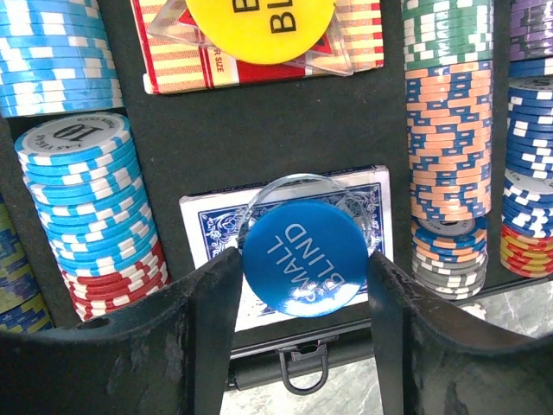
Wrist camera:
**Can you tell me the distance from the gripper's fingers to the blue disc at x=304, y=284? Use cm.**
1.2

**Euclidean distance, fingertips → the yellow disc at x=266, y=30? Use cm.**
8.2

